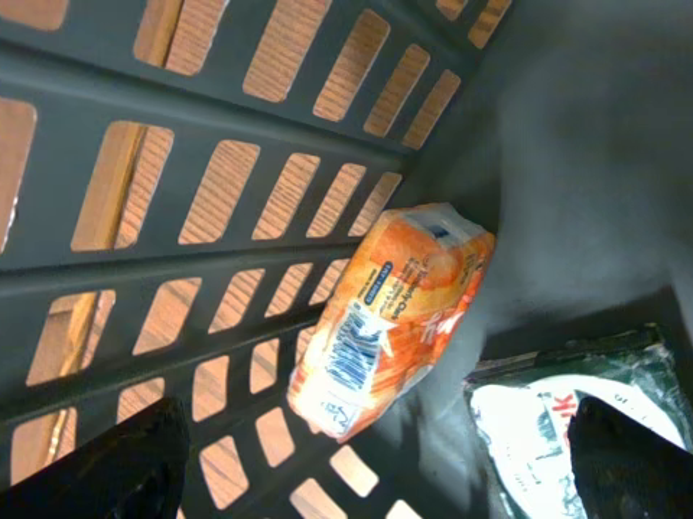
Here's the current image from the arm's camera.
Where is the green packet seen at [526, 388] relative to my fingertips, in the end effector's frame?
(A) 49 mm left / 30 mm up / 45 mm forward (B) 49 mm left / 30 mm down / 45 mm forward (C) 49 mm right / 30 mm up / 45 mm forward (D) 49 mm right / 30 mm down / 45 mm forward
(D) 49 mm right / 30 mm down / 45 mm forward
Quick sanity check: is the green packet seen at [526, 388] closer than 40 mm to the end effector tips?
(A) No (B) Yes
(A) No
